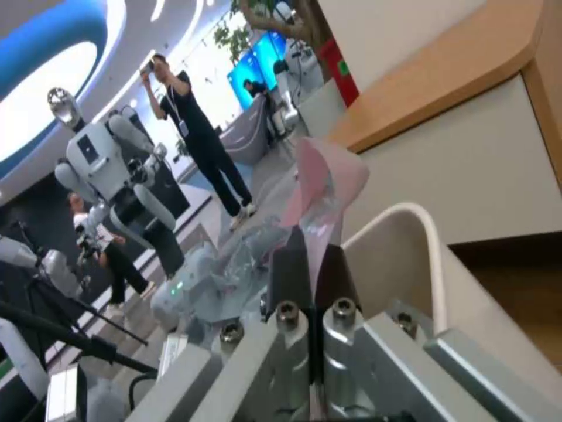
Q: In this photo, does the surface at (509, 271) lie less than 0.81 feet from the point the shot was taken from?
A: nope
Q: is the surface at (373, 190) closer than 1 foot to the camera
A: nope
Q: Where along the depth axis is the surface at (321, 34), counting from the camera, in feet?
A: 4.0 feet
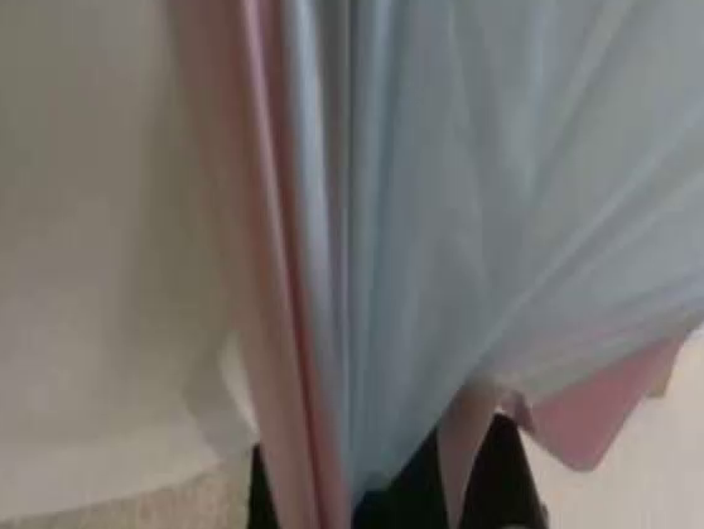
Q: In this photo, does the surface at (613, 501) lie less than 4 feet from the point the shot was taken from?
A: yep
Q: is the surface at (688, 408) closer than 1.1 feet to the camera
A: nope
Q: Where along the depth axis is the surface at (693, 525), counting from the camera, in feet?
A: 1.8 feet
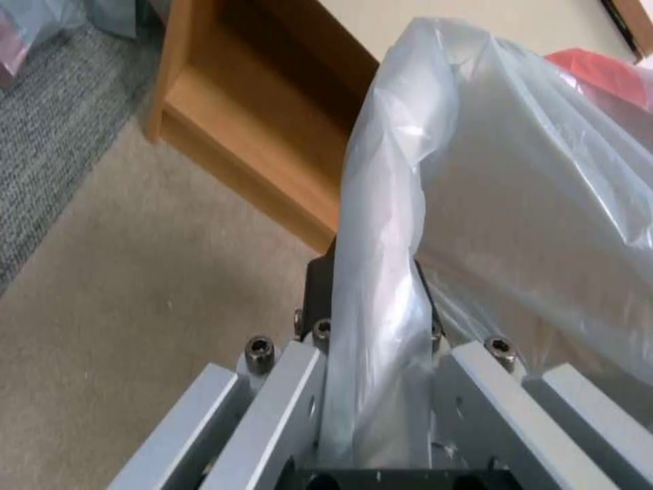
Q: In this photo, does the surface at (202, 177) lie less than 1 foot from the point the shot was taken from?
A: nope
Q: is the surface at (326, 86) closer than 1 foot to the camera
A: nope
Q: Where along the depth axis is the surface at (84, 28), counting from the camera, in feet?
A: 1.6 feet
